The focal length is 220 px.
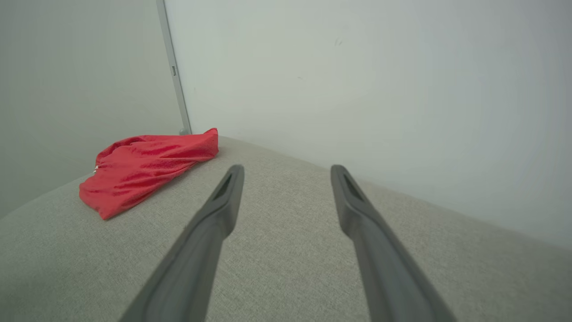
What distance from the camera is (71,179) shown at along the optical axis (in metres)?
0.706

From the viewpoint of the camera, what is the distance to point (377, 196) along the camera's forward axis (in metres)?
0.387

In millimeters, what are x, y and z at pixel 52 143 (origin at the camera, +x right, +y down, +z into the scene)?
(-724, -49, 642)

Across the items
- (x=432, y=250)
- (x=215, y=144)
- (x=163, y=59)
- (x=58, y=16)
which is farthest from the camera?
(x=163, y=59)

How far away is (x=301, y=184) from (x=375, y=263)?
1.122 ft

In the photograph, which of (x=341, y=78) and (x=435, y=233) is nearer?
(x=435, y=233)

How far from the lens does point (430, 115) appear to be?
1.495ft

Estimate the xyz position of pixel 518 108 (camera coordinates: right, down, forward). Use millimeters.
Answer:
(416, -90, 369)

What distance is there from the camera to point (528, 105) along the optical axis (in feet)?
1.178

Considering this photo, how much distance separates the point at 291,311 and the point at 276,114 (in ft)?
1.870

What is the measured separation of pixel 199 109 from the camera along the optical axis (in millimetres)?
943

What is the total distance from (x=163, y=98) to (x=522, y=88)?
3.538ft

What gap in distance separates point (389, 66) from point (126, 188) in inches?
21.97

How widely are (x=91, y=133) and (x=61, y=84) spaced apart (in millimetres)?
171

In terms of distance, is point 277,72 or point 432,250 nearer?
point 432,250

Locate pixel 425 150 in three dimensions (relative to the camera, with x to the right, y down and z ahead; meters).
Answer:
(0.314, -0.021, 0.485)

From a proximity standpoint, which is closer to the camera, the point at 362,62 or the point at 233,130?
the point at 362,62

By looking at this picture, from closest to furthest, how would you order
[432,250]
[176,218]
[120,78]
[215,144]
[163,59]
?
[432,250]
[176,218]
[215,144]
[120,78]
[163,59]

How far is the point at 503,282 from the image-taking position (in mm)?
234

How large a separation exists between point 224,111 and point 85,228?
0.613m

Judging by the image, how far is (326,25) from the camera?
0.510m

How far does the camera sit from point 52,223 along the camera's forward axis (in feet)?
1.075

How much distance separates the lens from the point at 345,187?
91mm
